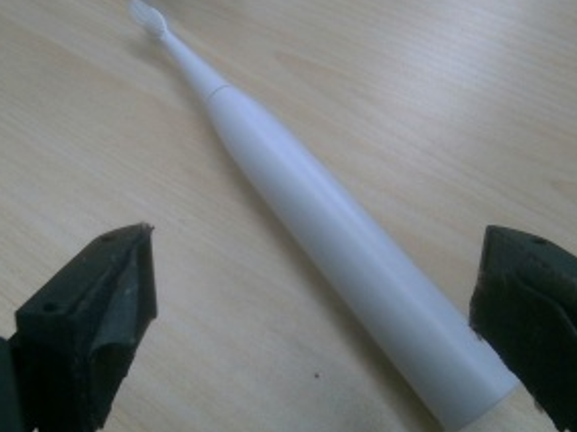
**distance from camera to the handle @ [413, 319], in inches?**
About 5.3 in.

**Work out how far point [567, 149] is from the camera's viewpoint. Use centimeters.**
About 21.4 cm.

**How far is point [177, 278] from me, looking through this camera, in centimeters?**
About 15.5 cm.

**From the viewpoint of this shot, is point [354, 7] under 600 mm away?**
Yes.

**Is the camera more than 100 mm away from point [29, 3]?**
Yes.

